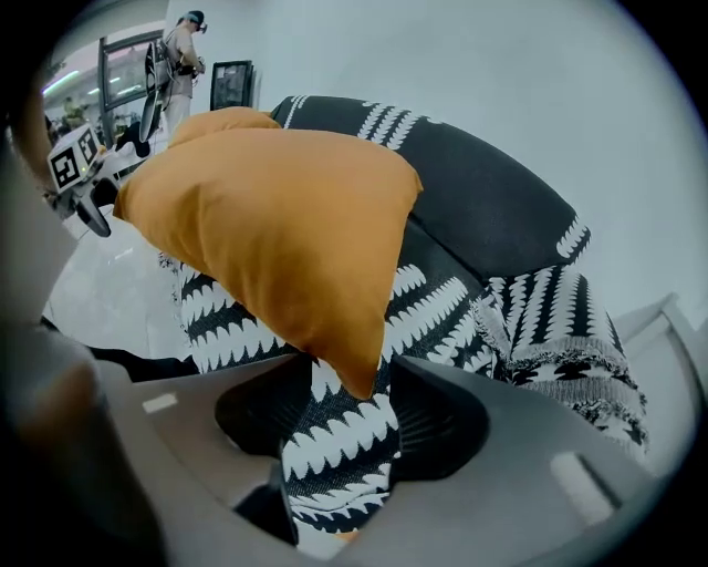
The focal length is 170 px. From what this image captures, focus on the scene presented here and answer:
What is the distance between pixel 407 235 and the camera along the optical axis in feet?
1.330

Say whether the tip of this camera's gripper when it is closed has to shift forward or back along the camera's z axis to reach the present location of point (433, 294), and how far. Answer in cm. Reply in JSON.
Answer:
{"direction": "forward", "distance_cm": 16.6}

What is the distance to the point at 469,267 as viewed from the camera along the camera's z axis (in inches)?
15.81

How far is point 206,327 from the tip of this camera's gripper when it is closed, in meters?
0.187

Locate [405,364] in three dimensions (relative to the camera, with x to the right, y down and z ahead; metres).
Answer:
(0.027, 0.044, 0.077)

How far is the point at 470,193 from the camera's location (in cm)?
34.9

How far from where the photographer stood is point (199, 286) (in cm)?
19.1

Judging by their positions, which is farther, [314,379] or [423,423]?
[314,379]

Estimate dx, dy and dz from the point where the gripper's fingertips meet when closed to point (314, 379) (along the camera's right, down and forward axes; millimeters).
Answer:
(-31, 50, 47)

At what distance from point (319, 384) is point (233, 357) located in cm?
10.1

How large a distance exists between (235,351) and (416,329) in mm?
230

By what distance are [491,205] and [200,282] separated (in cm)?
61.4

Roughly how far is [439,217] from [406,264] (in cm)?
23.2

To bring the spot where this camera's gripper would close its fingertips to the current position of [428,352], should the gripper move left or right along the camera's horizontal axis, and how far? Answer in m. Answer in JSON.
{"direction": "right", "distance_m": 0.108}

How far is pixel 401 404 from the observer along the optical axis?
0.078m

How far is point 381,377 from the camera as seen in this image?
16.6 cm

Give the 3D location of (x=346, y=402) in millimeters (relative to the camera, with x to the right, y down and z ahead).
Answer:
(-5, 124, 145)

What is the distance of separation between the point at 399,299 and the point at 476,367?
15.5 centimetres

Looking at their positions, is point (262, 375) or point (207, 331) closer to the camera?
point (262, 375)

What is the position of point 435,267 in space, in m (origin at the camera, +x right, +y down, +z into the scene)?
(0.179, -0.024, 0.335)

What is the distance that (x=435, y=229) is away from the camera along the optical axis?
0.439 metres

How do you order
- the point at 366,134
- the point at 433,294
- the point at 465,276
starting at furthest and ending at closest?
the point at 366,134, the point at 465,276, the point at 433,294

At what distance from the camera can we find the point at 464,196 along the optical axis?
36.2 cm

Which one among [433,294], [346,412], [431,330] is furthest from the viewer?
[433,294]

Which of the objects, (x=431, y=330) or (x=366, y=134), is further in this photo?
(x=366, y=134)

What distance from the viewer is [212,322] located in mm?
170

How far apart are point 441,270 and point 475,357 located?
0.190 m
